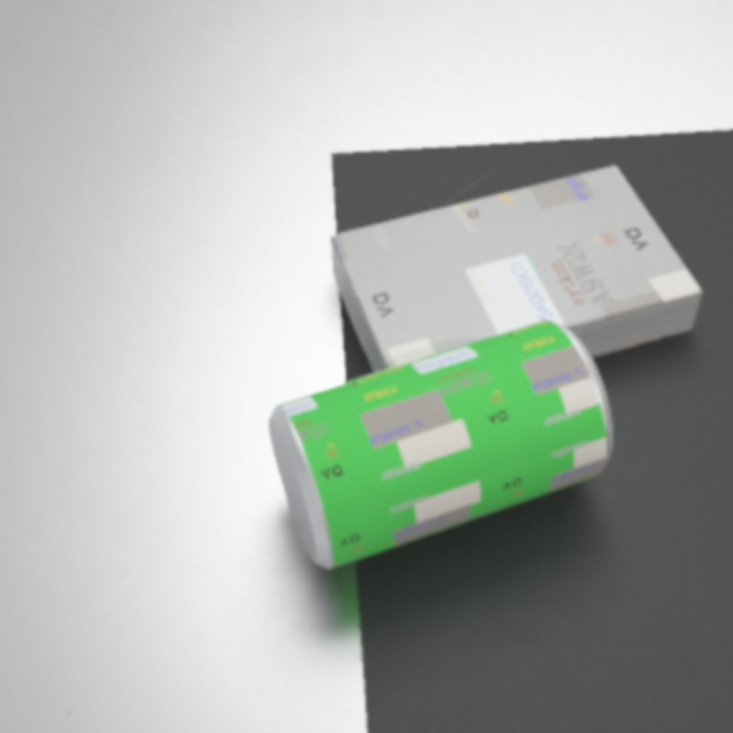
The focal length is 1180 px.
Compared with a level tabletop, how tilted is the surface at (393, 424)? Approx. 13 degrees.
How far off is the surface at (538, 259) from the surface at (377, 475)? Approx. 0.157 m.
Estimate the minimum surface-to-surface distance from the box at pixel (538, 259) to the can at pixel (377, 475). Approx. 0.007 m.
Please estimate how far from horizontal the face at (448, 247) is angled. Approx. 0 degrees.
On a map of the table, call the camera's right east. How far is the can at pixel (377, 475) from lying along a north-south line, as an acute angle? Approx. 71 degrees.
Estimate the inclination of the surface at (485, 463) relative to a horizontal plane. Approx. 57 degrees.
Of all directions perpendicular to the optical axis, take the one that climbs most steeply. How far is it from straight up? Approx. 51 degrees.
